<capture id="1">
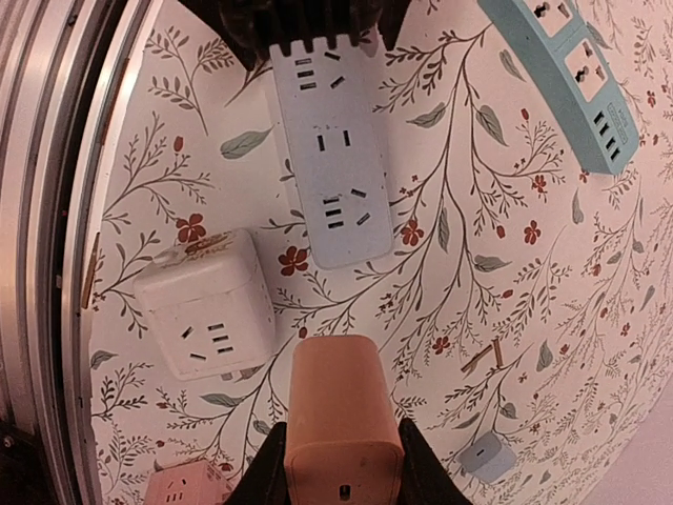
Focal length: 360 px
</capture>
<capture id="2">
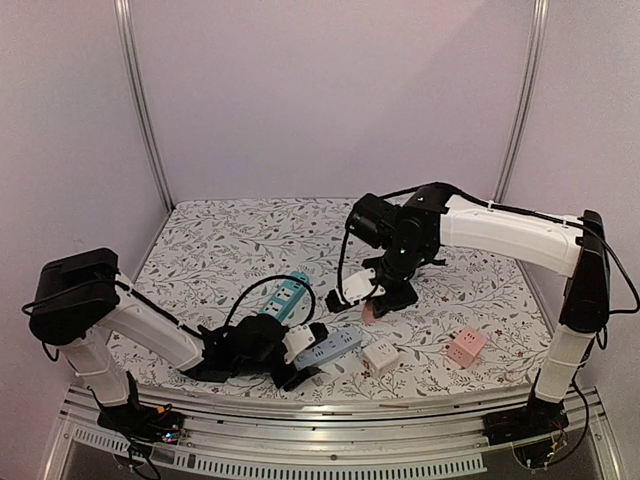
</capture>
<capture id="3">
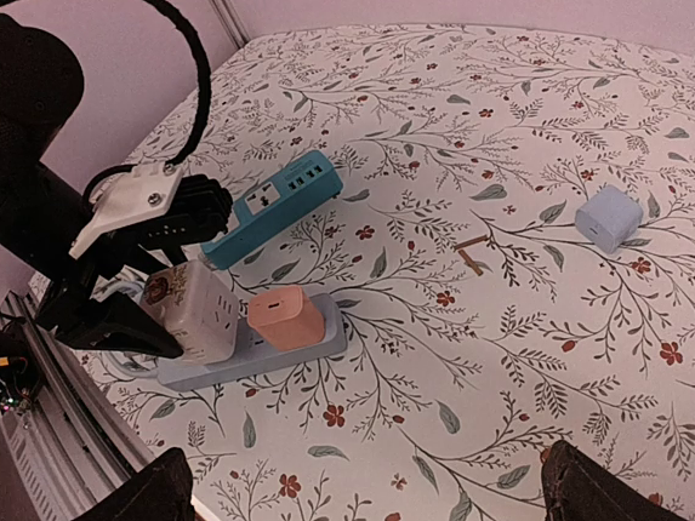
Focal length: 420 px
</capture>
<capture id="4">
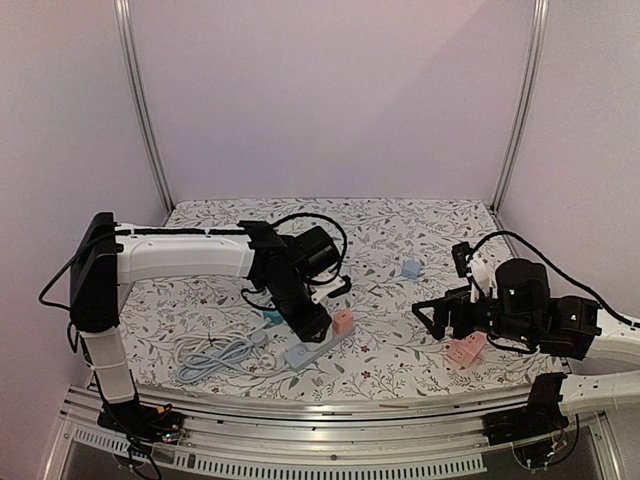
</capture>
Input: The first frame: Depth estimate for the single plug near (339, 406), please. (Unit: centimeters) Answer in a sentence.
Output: In camera coordinates, the single plug near (339, 406) has a depth of 7.6 centimeters.
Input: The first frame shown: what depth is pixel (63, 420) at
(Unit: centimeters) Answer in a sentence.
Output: Relative to the camera, pixel (63, 420) sits at a depth of 23.2 centimeters.
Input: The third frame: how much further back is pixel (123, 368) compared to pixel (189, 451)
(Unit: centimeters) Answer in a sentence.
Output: Pixel (123, 368) is more remote from the camera than pixel (189, 451) by 8.2 centimeters.
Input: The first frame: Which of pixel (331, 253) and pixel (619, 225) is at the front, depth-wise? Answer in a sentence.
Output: Of pixel (331, 253) and pixel (619, 225), the shallower in depth is pixel (331, 253).
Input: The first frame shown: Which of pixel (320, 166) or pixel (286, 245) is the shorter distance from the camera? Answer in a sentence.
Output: In the depth comparison of pixel (320, 166) and pixel (286, 245), the closer one is pixel (320, 166).
